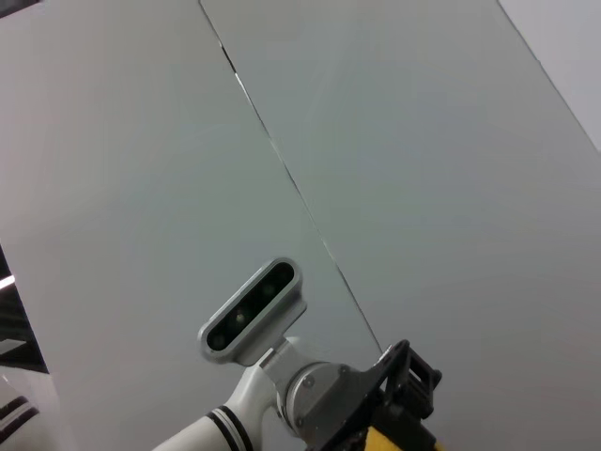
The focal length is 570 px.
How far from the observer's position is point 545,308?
0.728 meters

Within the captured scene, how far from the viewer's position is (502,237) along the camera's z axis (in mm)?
754

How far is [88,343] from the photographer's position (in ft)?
2.394

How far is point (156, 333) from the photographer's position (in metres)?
0.732

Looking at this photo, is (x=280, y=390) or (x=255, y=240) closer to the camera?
(x=280, y=390)

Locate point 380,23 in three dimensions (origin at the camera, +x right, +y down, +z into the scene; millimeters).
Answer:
(109, -303, 845)

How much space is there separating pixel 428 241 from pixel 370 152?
0.147 m

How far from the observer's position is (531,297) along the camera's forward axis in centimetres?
73.3

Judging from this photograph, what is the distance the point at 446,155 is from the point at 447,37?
0.186 metres

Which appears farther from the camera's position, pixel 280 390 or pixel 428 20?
pixel 428 20

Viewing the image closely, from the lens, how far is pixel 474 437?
69.3cm

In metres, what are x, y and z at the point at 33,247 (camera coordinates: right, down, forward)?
(-0.364, 0.026, 0.763)

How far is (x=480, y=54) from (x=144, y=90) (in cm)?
48.7

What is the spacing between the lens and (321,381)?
429 millimetres

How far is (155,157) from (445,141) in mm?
405

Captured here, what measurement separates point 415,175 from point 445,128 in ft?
0.271

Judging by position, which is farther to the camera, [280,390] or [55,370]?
[55,370]

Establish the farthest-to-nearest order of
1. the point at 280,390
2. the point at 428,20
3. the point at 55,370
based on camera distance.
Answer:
the point at 428,20
the point at 55,370
the point at 280,390

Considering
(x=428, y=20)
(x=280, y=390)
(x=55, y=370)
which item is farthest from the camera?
(x=428, y=20)

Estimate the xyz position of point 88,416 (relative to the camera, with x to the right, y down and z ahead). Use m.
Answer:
(-0.268, 0.232, 0.707)

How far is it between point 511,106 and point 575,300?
278 mm

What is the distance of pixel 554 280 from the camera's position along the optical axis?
0.737m

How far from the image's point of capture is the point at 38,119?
2.660ft
